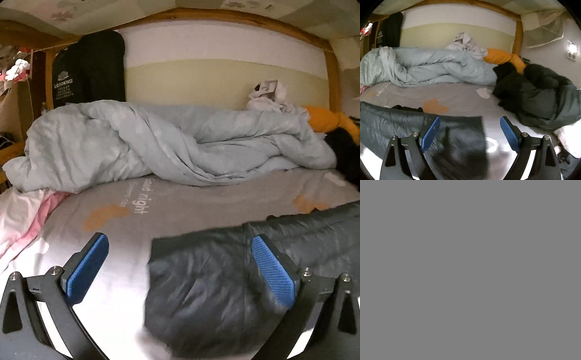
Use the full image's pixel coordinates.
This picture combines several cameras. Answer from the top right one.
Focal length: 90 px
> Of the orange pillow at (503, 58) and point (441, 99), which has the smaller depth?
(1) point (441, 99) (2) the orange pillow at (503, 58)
1
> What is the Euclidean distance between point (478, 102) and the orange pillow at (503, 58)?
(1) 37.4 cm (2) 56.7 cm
2
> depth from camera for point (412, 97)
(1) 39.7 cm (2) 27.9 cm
1
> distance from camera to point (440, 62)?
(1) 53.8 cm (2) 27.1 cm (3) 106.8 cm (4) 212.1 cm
1
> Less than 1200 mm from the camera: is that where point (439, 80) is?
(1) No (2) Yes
2
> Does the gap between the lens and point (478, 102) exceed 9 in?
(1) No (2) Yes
2
